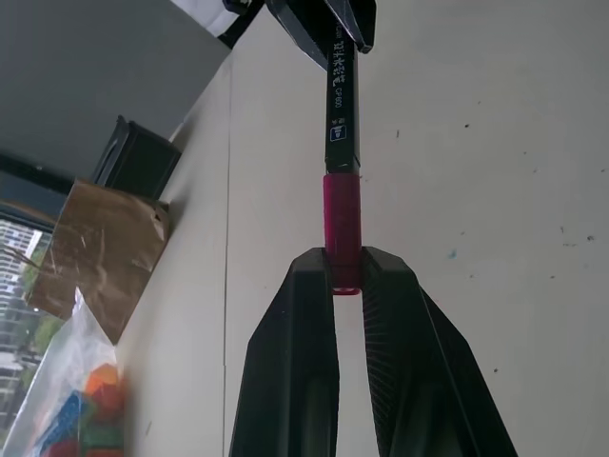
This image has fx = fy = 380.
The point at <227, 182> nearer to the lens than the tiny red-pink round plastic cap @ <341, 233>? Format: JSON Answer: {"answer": false}
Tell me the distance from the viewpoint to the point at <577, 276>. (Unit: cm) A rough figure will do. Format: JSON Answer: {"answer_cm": 13}
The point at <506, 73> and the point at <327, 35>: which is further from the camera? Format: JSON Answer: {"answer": "point at <506, 73>"}
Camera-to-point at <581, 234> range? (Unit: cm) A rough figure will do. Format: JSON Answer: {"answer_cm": 13}
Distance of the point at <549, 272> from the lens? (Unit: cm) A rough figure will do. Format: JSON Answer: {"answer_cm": 13}
